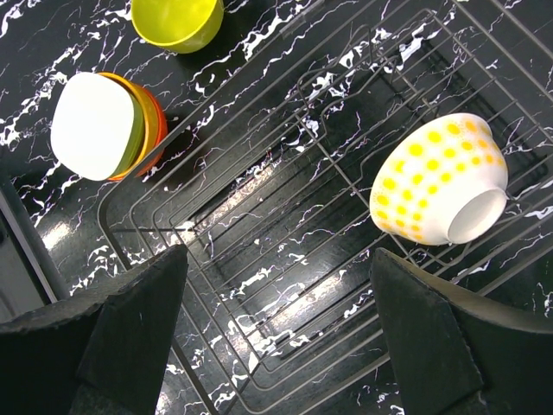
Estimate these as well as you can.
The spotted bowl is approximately 98 millimetres in width.
